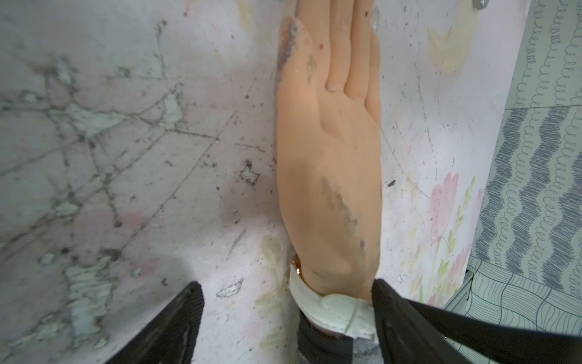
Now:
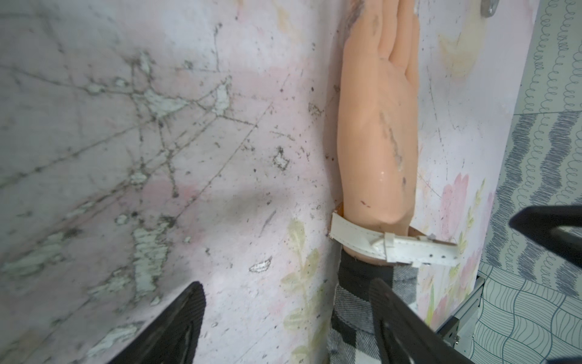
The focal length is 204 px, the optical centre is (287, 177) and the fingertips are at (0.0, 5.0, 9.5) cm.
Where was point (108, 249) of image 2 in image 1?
[31, 294]
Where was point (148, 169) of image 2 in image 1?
[79, 197]
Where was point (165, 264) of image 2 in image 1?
[111, 302]
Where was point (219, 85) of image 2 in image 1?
[167, 94]
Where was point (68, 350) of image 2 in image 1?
out of view
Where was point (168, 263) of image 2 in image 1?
[114, 300]
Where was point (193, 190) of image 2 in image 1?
[141, 216]
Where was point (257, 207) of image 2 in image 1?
[222, 228]
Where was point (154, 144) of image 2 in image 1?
[84, 168]
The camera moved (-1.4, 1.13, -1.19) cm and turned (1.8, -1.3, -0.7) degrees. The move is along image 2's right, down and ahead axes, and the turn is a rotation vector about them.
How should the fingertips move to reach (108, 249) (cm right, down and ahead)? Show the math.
Match in image 1: (31, 294)
Lens distortion: small
With the camera's turn undone = (31, 294) rotated by (-1.8, 1.3, 0.7) degrees = (37, 296)
Parallax in x = 37 - 108 = -71 px
Pixels from centre = 37 - 287 = -250 px
Depth = (focal length · move right - pixels from centre · move ahead) / parallax = (204 · (-1.4) - (-250) · (-1.19)) / (-71) = (-285.6 - 297.5) / (-71) = -583.1 / (-71) = 8.2 cm
Right of the camera ≈ -7.2 cm
Down from the camera ≈ 2.7 cm
From the fingertips = (right, down, depth) - fingertips = (-7.2, 2.7, 8.2) - (0.0, 5.0, 9.5) = (-7.2, -2.3, -1.3) cm
Between the fingers? no
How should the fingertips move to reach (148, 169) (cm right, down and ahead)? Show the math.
Match in image 1: (79, 197)
Lens distortion: small
With the camera's turn undone = (79, 197) rotated by (-1.8, 1.3, 0.7) degrees = (87, 200)
Parallax in x = 87 - 148 = -61 px
Pixels from centre = 87 - 287 = -200 px
Depth = (focal length · move right - pixels from centre · move ahead) / parallax = (204 · (-1.4) - (-200) · (-1.19)) / (-61) = (-285.6 - 238) / (-61) = -523.6 / (-61) = 8.6 cm
Right of the camera = (x - centre x) · depth / focal length = (148 - 287) · 8.6 / 204 = -5.9 cm
Down from the camera = (y - centre y) · depth / focal length = (169 - 177) · 8.6 / 204 = -0.3 cm
From the fingertips = (right, down, depth) - fingertips = (-5.9, -0.3, 8.6) - (0.0, 5.0, 9.5) = (-5.9, -5.3, -0.9) cm
Between the fingers? no
